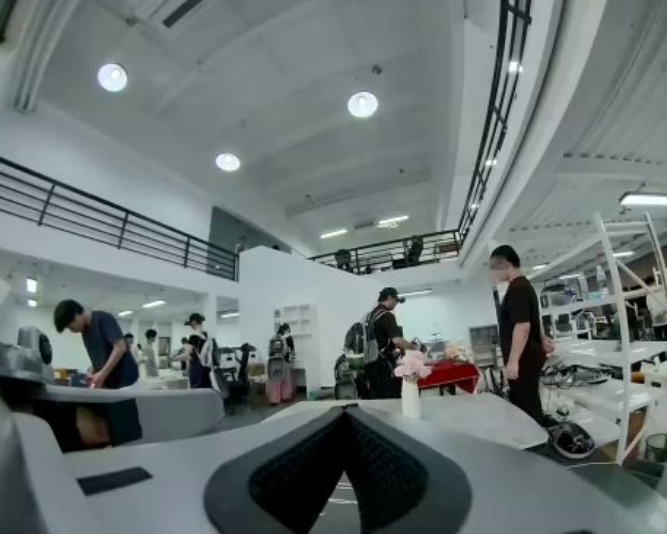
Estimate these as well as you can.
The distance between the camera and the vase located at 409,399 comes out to seventy-three centimetres.
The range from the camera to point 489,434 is fifty-one centimetres.
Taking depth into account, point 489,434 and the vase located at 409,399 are thirty-three centimetres apart.
